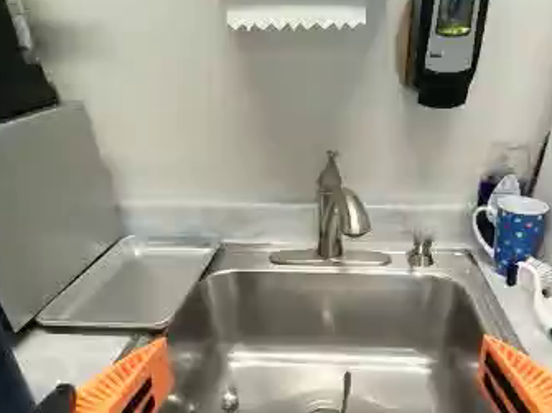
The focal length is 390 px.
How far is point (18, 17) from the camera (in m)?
0.635
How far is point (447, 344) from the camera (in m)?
0.742
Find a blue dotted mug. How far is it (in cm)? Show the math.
Pixel: (521, 221)
Edge pixels: (498, 270), (531, 198)
Size in the image = sqrt((531 - 498)**2 + (270 - 198)**2) = 79 px
Actual size ~ 14.0 cm
Distance = focal length * actual size / size in the image = 390 * 14.0 / 79 = 69.1 cm
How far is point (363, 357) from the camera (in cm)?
81.1
